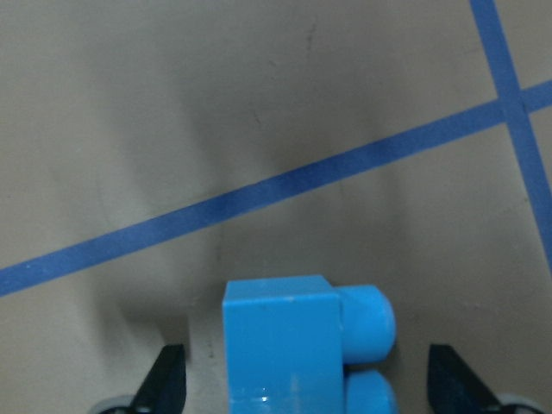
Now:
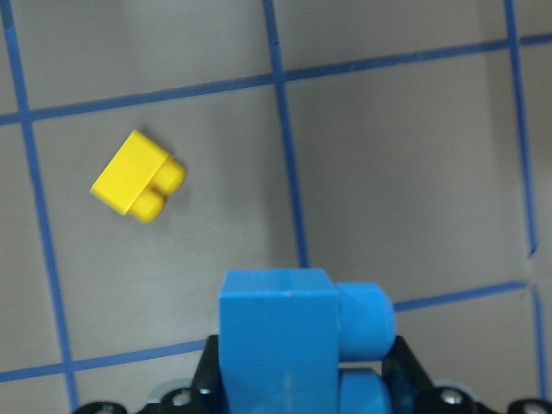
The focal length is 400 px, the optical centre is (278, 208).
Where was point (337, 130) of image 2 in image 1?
out of view
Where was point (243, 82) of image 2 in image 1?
out of view
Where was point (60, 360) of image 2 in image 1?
out of view
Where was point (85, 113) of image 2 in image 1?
out of view
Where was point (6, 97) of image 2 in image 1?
out of view
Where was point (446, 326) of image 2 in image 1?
out of view
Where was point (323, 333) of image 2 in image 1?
moved
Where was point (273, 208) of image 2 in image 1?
out of view
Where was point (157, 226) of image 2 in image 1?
out of view
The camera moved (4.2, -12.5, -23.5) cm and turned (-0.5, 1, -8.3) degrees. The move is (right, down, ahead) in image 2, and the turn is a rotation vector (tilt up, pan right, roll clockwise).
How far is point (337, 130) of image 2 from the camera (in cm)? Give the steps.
Match in image 1: out of view, so can't triangulate
Estimated depth ≈ 38.6 cm
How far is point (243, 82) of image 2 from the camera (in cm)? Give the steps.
Match in image 1: out of view, so can't triangulate
Estimated depth ≈ 37.7 cm
